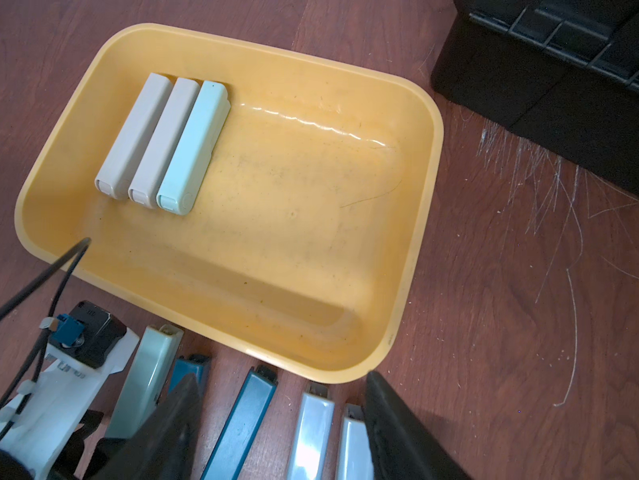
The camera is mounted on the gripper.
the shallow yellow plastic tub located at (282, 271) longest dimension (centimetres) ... 35.6
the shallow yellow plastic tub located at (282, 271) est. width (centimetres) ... 25.4
